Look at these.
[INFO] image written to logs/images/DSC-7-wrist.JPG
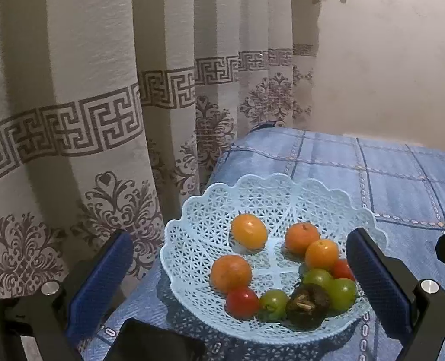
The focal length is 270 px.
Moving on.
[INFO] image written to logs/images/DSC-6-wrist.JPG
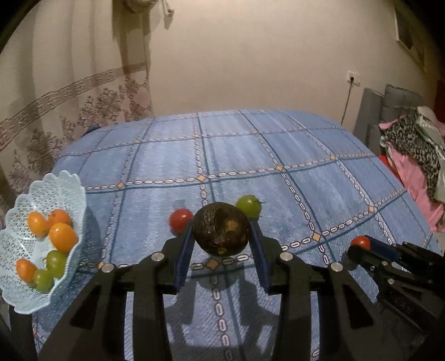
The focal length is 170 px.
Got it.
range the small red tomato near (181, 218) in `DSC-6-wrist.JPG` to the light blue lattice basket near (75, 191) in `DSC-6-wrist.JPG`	6.1 inches
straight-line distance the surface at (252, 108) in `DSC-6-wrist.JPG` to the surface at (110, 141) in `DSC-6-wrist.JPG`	37.2 inches
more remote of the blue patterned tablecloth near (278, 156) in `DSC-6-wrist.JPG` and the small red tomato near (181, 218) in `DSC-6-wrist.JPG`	the blue patterned tablecloth
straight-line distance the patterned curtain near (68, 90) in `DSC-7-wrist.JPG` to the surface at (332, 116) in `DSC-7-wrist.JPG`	45.3 inches
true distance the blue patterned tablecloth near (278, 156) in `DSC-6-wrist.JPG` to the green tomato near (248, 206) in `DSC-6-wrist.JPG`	5.9 inches
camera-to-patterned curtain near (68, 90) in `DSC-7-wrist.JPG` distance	7.2 inches
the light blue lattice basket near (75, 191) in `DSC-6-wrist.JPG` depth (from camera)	6.6 inches
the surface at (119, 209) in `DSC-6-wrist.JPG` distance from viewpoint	7.9 inches
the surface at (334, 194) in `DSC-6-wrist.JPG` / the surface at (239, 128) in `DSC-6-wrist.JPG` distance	9.7 inches
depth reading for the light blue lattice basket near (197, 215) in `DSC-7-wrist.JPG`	11.6 inches
